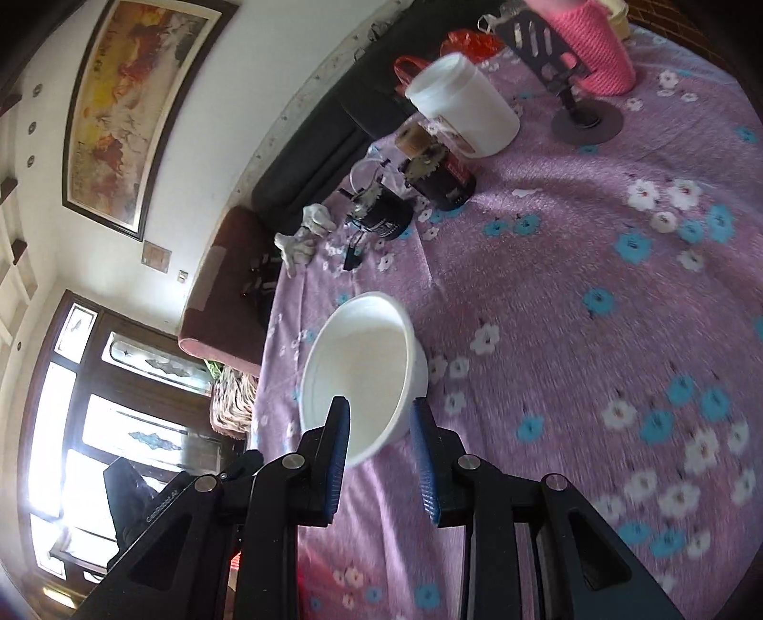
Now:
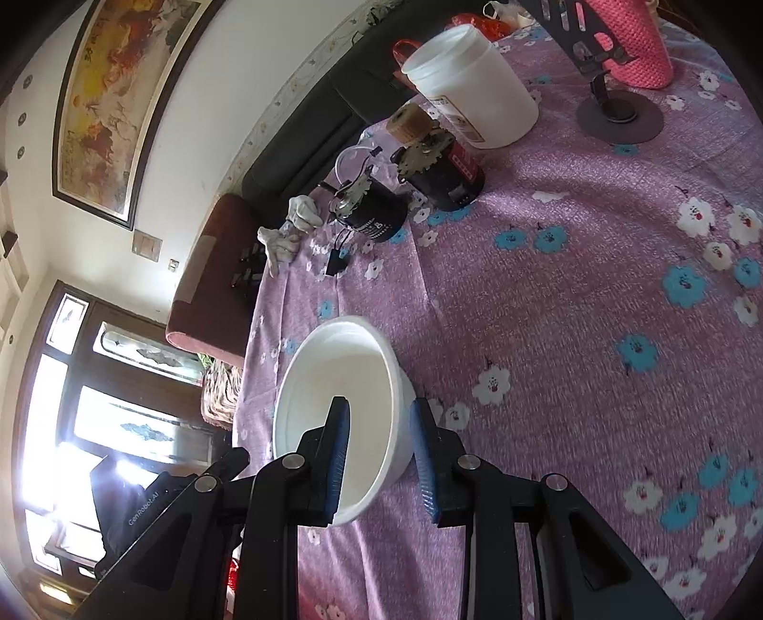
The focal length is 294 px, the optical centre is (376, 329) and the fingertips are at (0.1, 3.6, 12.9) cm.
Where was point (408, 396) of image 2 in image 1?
[419, 356]
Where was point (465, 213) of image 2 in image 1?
[460, 211]
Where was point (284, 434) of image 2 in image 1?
[310, 409]
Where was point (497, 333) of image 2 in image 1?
[487, 299]
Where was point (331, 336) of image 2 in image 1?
[353, 312]
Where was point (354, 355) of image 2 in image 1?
[372, 328]
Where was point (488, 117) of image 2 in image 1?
[476, 132]
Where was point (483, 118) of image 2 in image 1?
[472, 132]
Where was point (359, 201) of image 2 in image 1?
[372, 205]
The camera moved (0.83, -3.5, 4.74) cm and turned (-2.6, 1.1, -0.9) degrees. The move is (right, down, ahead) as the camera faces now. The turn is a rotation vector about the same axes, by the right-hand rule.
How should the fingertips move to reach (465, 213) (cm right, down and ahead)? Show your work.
Same point in image 1: (460, 211)
Lens distortion: too large to triangulate
Depth: about 22.7 cm
Right of the camera: about 7.5 cm
Down from the camera: about -9.8 cm
From the fingertips = (right, down, depth) - fingertips = (7.5, -9.8, 22.7) - (0.1, 3.6, 12.9) = (7.4, -13.4, 9.8) cm
Between the fingers? no
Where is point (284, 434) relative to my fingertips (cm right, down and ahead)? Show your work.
Same point in image 1: (310, 409)
Lens distortion: too large to triangulate
Depth: about 23.5 cm
Right of the camera: about -8.0 cm
Down from the camera: about 9.2 cm
From the fingertips = (right, down, depth) - fingertips = (-8.0, 9.2, 23.5) - (0.1, 3.6, 12.9) = (-8.1, 5.6, 10.6) cm
Between the fingers? no
